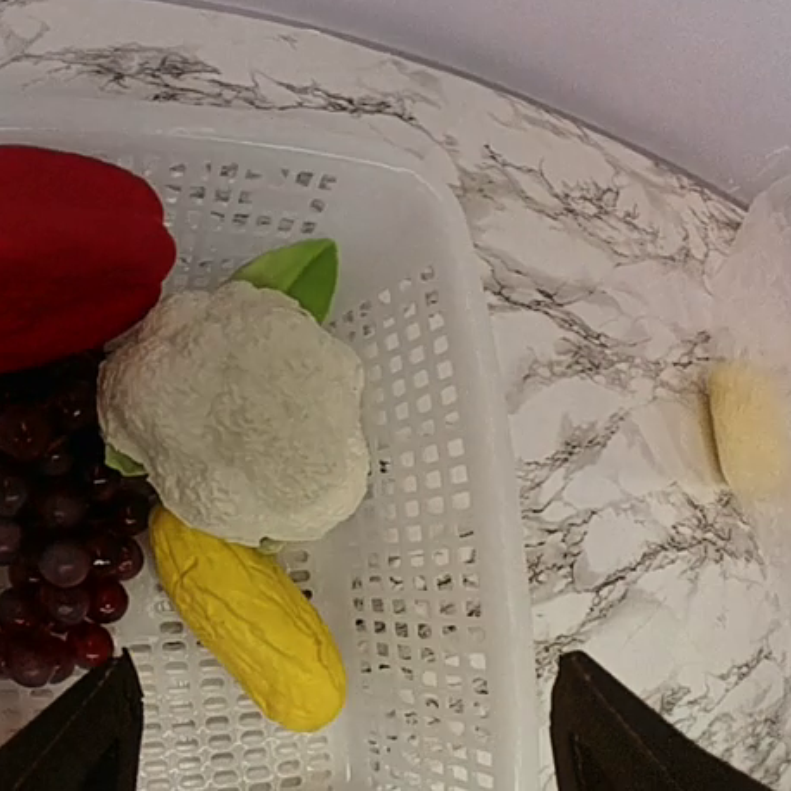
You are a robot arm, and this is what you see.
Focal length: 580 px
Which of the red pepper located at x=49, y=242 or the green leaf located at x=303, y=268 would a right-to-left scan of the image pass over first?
the green leaf

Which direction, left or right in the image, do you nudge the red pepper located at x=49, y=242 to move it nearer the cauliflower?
right

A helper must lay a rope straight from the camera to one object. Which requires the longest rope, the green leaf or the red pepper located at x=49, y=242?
the green leaf

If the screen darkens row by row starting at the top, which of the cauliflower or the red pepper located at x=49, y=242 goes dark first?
the red pepper

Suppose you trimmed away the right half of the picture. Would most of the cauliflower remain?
yes

